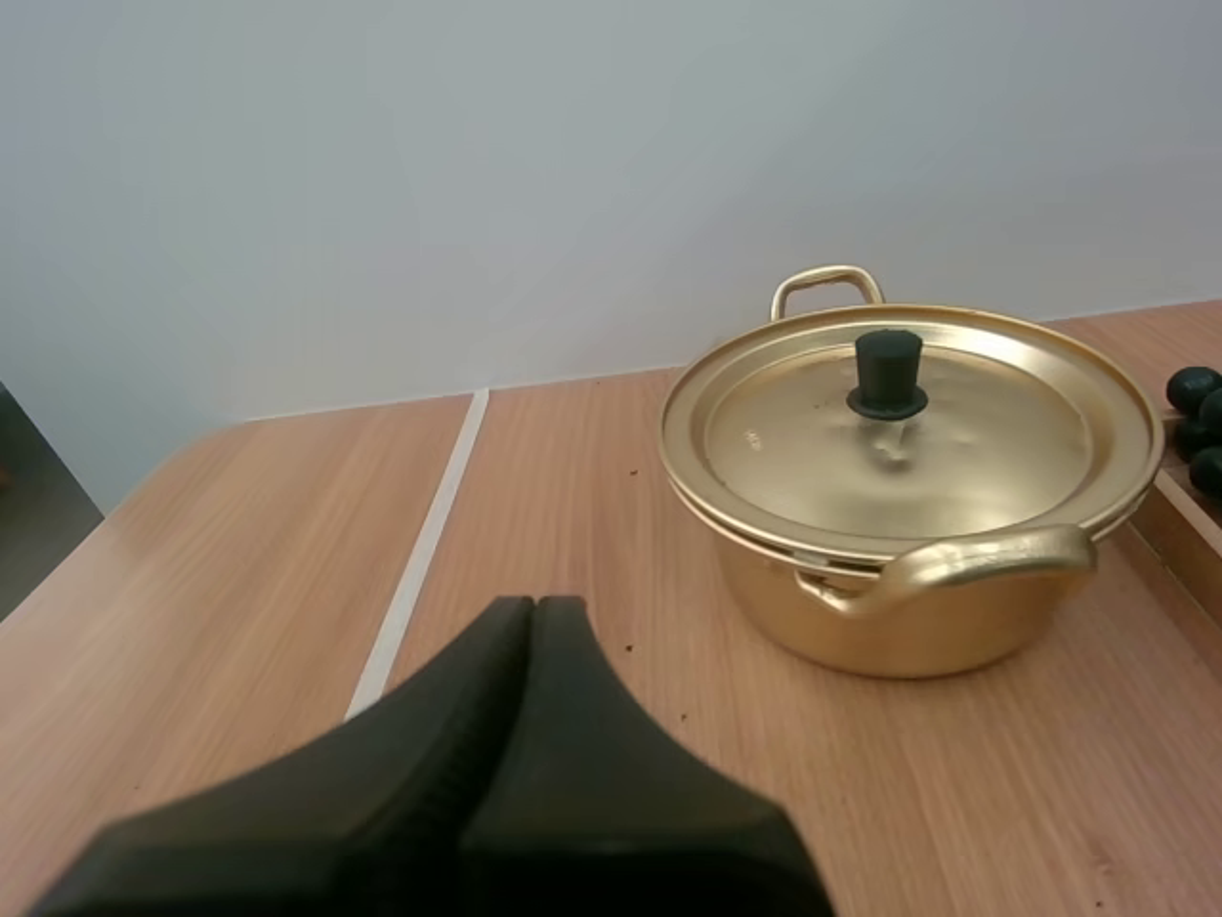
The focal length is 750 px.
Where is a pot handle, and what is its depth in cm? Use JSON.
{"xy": [1058, 553], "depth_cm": 17.5}
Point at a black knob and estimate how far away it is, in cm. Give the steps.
Location: (888, 392)
Edge pixels: (887, 331), (887, 419)
Span in the image = 419 - 331 = 88 px
Actual span ≈ 3.1 cm
Depth = focal length * actual span / span in the image = 750 * 3.1 / 88 = 26.4 cm
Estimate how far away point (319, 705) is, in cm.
29.5
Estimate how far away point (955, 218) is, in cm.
43.3
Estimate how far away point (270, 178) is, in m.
0.43
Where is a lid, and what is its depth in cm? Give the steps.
Location: (833, 438)
Edge pixels: (665, 460), (1144, 397)
Span in the image = sqrt((1144 - 665)^2 + (460 - 397)^2) = 483 px
Actual span ≈ 16.6 cm
Depth = focal length * actual span / span in the image = 750 * 16.6 / 483 = 25.8 cm
